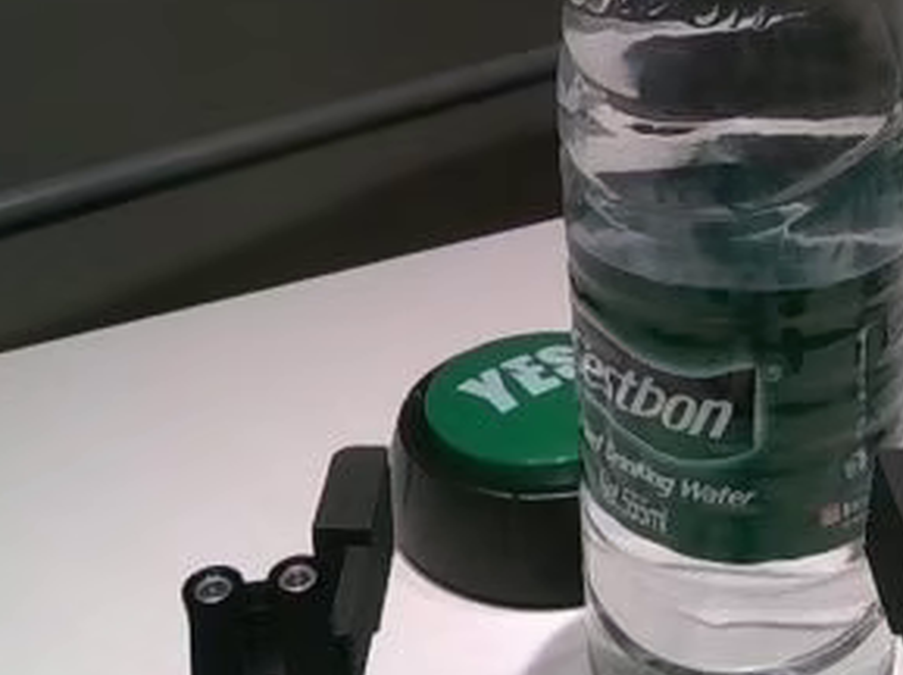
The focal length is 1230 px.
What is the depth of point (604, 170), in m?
0.205
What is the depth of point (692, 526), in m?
0.217
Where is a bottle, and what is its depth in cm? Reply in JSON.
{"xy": [742, 76], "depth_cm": 19.1}
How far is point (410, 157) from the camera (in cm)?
88.5
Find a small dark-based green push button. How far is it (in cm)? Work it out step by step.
Location: (485, 451)
Endpoints: (485, 345), (485, 601)
Size in the image = 601 - 345 = 256 px
True size ≈ 6.8 cm
Depth = focal length × true size / size in the image = 1230 × 6.8 / 256 = 32.7 cm
